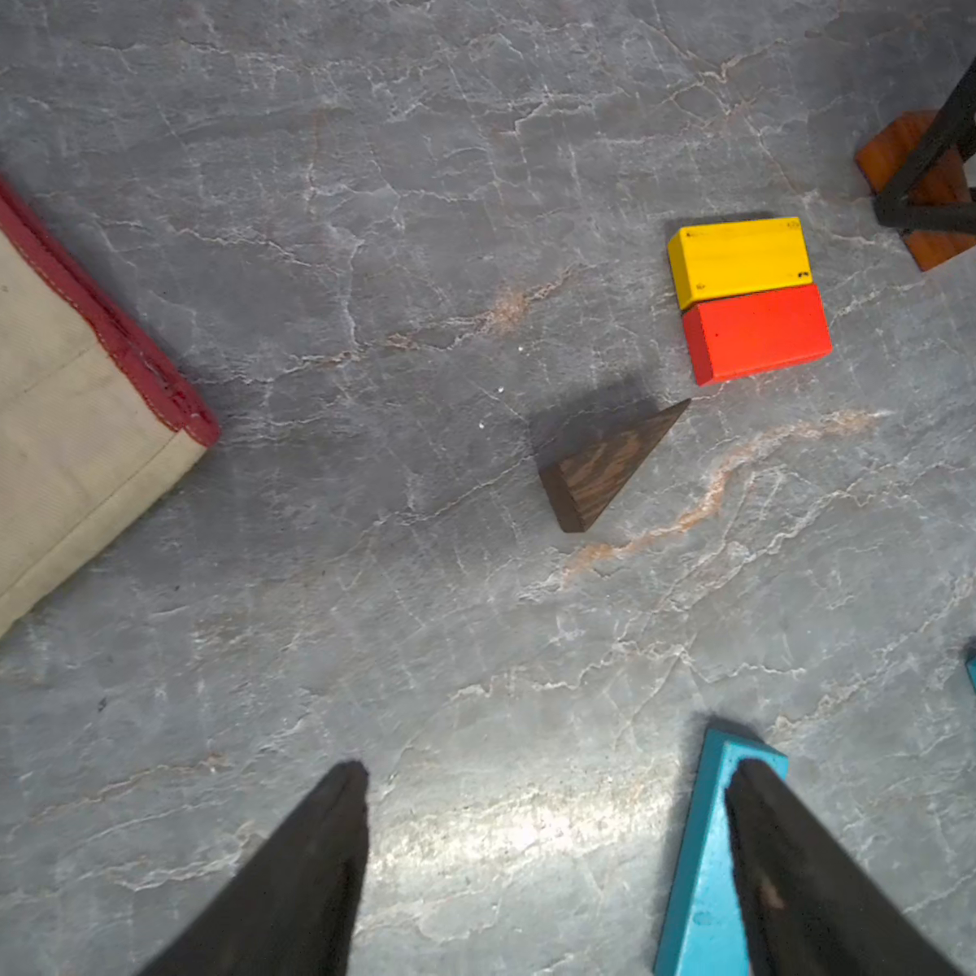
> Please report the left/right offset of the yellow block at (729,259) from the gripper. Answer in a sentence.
The TCP must translate sideways to align with the yellow block at (729,259), by 8.1 centimetres right.
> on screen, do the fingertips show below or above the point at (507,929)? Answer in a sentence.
In the photo, the fingertips are above the point at (507,929).
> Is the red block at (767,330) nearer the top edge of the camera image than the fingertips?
Yes.
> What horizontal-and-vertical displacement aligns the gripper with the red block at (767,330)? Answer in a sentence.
In its own frame, the gripper should go toward the red block at (767,330) by 9.7 centimetres right and 3.6 centimetres up.
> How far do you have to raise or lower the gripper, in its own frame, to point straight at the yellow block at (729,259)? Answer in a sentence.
In the gripper's frame, the yellow block at (729,259) sits relative to its pointing line, up or down, at 6.2 centimetres up.
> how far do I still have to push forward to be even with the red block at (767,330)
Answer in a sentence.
Measured along the approach axis, the fingertips are short of the red block at (767,330) by 17.2 centimetres.
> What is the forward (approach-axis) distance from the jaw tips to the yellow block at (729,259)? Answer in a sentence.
Along the tool axis, the yellow block at (729,259) sits beyond the tool tip by 18.4 centimetres.
